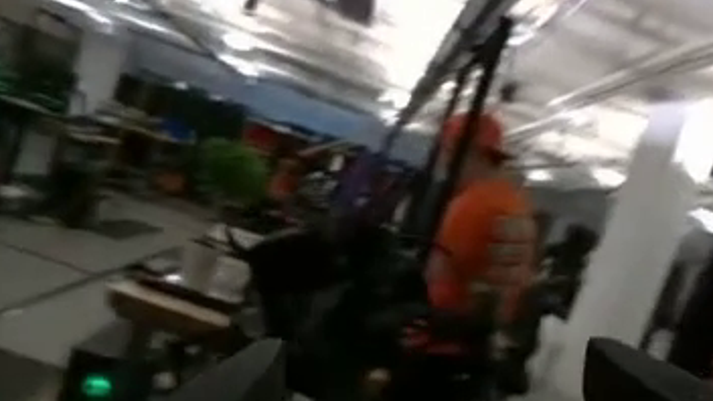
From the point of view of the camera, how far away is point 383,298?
50.0cm

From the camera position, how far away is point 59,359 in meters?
3.249

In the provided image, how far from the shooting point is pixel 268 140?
6059mm

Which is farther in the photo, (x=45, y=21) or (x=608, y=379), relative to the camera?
(x=45, y=21)

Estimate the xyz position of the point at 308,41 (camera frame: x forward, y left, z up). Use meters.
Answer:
(5.915, 0.409, 1.383)

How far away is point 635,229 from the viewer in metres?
5.100

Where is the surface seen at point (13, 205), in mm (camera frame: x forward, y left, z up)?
(5446, 2789, -50)

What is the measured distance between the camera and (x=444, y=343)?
80.08 inches

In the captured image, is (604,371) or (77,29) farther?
(77,29)

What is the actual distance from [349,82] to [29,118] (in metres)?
2.747

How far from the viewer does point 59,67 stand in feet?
19.383

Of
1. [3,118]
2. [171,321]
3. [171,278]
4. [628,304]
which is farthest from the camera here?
[3,118]

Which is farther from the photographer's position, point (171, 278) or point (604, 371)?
point (171, 278)

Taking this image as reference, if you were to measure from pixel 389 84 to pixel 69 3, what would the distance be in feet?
9.412

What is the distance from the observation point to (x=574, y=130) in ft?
18.947

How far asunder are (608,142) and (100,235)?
4.488 m

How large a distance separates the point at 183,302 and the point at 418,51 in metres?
4.416

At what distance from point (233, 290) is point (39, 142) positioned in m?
4.549

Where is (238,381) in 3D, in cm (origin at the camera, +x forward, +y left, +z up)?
(8.5, 1.5, -2.4)

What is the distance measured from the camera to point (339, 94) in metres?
5.946

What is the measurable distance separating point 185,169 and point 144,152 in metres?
0.387

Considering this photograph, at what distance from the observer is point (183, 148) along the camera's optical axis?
242.59 inches

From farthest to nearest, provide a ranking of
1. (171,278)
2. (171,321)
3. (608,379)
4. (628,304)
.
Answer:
(628,304), (171,278), (171,321), (608,379)
